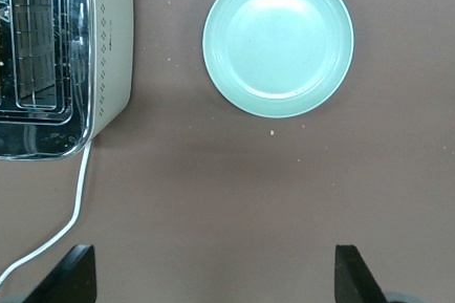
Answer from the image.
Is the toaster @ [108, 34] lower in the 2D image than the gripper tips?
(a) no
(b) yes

a

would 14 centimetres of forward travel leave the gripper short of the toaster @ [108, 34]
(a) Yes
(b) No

a

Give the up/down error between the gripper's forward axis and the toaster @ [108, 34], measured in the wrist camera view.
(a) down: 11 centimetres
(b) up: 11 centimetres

b

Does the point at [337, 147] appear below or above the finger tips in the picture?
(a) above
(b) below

a

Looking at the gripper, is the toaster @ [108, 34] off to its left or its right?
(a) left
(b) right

a

